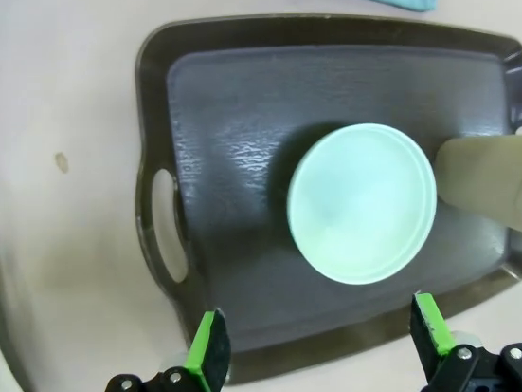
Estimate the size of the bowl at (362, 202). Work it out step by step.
Physical size ~ 12.3 cm
Opposite edges: (361, 123), (361, 285)
Size in pixels = 285 - 123 = 162 px
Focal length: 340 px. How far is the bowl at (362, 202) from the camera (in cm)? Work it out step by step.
Depth = focal length * physical size / size in pixels = 340 * 12.3 / 162 = 25.8 cm
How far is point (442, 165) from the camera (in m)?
0.313
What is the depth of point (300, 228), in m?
0.253
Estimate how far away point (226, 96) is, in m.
0.243
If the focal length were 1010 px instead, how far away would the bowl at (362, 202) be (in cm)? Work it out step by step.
Depth = focal length * physical size / size in pixels = 1010 * 12.3 / 162 = 76.7 cm
